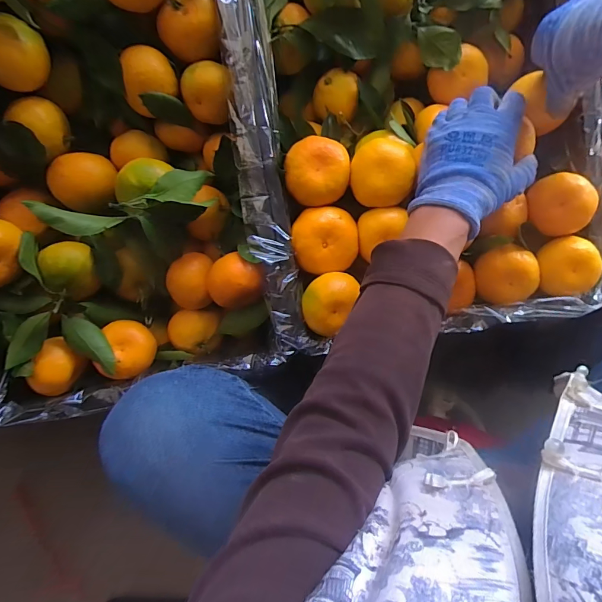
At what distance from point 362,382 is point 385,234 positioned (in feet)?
0.618

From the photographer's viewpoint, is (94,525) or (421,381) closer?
(421,381)

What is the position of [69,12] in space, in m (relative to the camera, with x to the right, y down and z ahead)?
(-0.233, -0.290, 0.396)

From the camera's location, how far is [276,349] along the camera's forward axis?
43.6cm

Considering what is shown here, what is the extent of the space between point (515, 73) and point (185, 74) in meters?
0.377

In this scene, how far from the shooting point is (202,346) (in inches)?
19.59

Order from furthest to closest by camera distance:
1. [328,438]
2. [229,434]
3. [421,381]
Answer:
[229,434] → [421,381] → [328,438]

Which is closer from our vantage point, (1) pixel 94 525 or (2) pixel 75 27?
(2) pixel 75 27

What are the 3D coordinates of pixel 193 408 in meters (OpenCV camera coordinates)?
(-0.092, 0.092, 0.336)

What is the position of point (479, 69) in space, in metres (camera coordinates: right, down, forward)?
(0.202, -0.262, 0.436)

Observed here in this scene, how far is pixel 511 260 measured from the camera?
1.337ft

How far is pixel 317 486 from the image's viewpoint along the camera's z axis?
243mm

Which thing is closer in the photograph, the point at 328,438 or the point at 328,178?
the point at 328,438

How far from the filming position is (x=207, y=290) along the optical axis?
456 millimetres

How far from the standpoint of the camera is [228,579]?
0.726 feet

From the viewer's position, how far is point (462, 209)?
34.4 centimetres

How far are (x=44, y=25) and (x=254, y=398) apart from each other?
418 millimetres

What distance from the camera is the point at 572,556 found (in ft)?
0.564

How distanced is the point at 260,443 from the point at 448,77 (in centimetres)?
44.0

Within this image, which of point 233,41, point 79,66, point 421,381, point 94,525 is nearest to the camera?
point 421,381

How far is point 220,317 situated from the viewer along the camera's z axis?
1.640 feet

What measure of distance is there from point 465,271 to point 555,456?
24.5 cm

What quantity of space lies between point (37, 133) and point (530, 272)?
53.3cm
